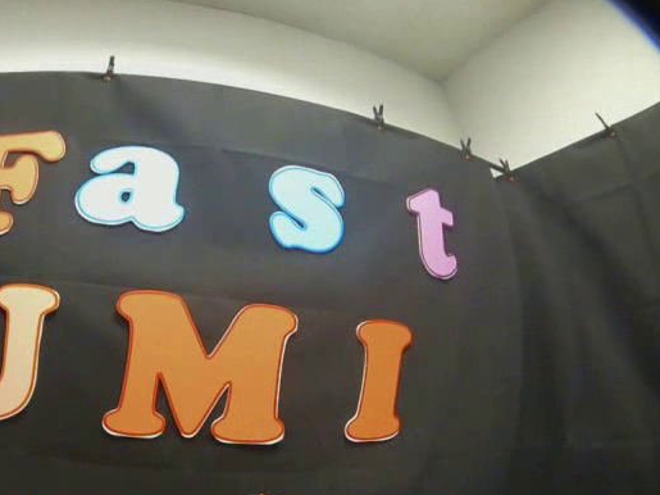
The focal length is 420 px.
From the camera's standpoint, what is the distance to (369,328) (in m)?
0.892

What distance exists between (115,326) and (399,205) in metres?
0.789

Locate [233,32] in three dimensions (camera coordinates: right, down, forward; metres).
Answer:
(-0.454, -1.729, 2.507)

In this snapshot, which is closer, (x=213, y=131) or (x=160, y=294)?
(x=160, y=294)

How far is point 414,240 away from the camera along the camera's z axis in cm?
106.9

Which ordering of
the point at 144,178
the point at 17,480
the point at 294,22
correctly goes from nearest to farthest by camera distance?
the point at 17,480 < the point at 144,178 < the point at 294,22

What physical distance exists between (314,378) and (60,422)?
50.4 centimetres

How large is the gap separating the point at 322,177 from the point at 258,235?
0.263m

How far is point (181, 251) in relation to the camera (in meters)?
0.763

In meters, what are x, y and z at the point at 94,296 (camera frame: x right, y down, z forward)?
(-0.421, 0.096, 0.642)

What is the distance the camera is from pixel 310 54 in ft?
8.969

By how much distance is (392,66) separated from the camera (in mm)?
3116

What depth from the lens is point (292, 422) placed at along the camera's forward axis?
2.433ft

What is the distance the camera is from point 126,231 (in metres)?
0.730

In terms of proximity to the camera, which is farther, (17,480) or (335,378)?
(335,378)

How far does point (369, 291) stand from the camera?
0.935 metres

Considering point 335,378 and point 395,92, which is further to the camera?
point 395,92

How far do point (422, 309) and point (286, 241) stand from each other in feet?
1.275

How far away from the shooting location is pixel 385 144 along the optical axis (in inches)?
47.64

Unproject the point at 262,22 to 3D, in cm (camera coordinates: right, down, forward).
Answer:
(-25.9, -192.3, 267.5)

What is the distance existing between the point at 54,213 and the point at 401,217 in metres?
0.835

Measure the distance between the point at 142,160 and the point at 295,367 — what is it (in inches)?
23.51

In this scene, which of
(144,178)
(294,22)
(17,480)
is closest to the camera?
(17,480)
